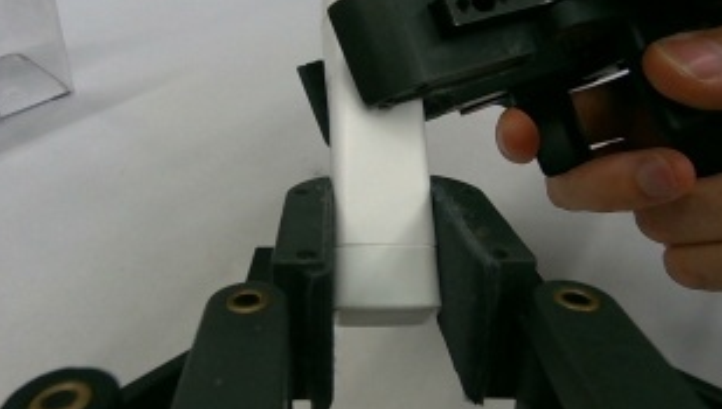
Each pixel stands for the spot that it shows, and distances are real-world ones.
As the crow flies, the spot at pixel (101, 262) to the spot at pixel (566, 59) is 0.180 meters.
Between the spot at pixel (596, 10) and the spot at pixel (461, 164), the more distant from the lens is the spot at pixel (461, 164).
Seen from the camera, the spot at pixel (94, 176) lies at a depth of 0.229 meters.
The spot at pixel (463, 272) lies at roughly 0.076 meters from the camera.
